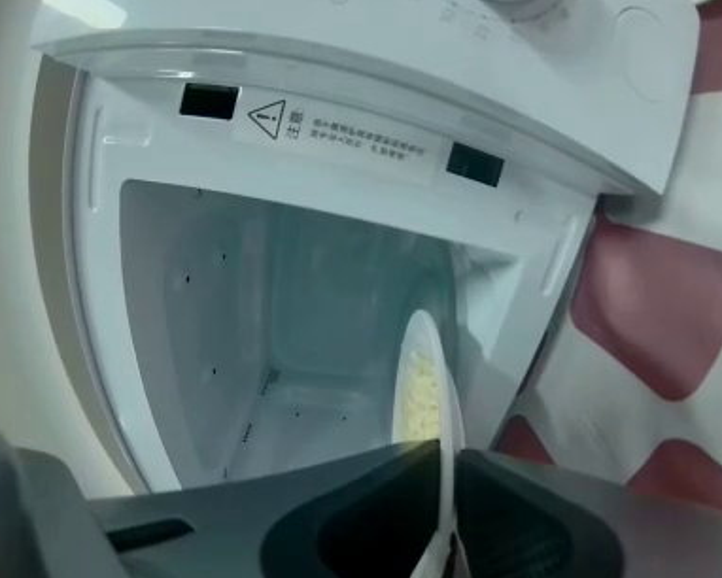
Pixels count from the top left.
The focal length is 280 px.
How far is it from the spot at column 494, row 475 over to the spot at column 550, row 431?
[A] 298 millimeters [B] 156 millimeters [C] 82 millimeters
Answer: [C]
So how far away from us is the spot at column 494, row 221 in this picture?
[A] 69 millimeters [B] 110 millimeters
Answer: [B]
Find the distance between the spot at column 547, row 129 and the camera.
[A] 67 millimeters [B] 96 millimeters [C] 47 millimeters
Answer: [A]
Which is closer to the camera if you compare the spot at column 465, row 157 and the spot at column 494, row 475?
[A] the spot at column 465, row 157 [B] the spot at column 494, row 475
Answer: [B]
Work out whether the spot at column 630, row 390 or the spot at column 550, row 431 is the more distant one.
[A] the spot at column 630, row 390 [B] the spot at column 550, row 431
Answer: [B]
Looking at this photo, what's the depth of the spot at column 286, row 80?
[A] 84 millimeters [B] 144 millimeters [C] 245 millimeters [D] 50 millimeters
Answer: [A]
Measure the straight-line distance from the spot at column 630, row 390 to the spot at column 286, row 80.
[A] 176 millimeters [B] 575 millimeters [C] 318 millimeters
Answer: [A]
